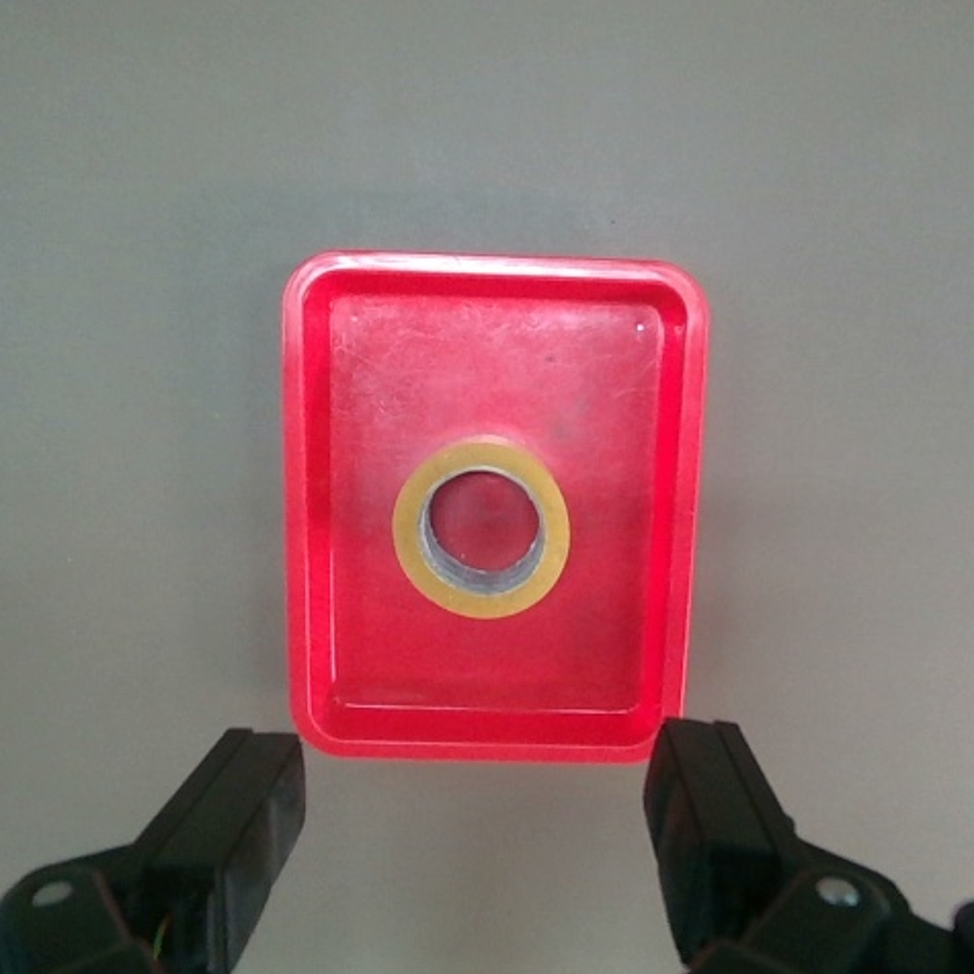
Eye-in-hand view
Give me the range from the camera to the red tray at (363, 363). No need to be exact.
The red tray at (363, 363) appears at a camera distance of 21 inches.
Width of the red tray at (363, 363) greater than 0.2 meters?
yes
